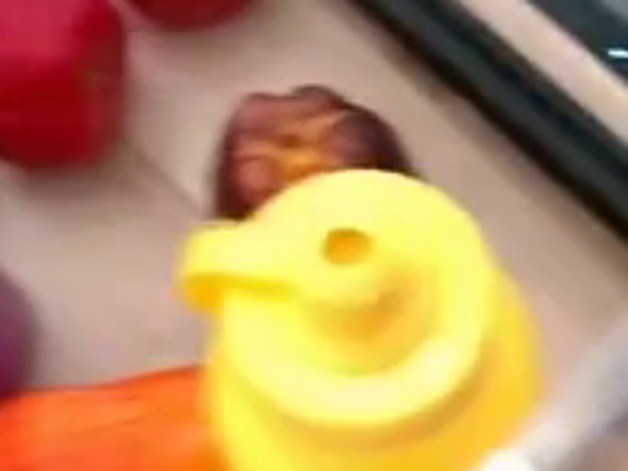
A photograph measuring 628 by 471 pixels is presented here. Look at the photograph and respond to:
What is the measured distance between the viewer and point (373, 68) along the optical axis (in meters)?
0.39

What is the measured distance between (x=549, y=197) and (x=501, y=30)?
63 mm

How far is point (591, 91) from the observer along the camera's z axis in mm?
371

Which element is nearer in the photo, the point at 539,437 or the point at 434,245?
the point at 434,245

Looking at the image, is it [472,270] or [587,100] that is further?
[587,100]

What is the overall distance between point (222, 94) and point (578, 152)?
0.13 meters

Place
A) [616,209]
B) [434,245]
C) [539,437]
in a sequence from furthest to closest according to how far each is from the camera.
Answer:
1. [616,209]
2. [539,437]
3. [434,245]

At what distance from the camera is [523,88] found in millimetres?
367

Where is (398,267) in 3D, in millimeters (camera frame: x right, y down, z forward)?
(13, 5, 157)

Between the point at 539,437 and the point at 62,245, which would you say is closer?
the point at 539,437

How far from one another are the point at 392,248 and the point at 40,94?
0.708ft

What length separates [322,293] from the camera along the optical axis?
0.507ft

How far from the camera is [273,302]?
16.6cm

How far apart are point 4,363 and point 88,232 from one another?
6.0 cm

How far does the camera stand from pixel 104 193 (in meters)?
0.38

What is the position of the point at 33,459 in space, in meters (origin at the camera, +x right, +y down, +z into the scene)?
(-0.081, 0.065, 0.301)

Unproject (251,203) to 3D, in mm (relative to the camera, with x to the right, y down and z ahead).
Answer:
(-17, -8, 295)

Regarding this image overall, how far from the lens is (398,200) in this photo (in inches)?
6.72

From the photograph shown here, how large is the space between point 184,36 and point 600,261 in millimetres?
176

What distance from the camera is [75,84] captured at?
1.137 ft

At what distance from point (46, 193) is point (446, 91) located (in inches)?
5.90

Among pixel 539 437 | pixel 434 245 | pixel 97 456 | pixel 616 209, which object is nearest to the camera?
pixel 434 245

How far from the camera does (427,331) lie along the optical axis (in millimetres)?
165
